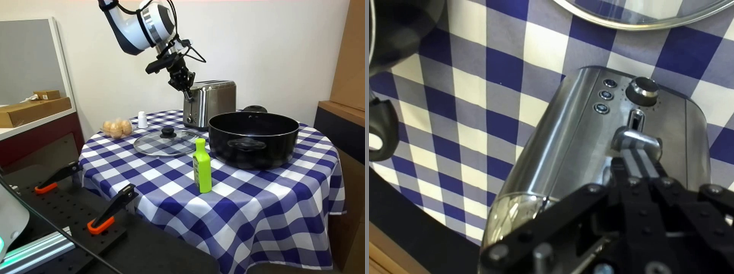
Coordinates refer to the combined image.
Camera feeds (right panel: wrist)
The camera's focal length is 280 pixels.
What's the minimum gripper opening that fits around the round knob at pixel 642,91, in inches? 1.0 inches.
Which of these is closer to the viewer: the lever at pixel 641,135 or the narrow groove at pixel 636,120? The lever.
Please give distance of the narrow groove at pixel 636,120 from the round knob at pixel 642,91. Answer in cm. 2.8 centimetres.
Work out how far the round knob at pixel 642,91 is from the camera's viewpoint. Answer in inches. 8.9 inches.
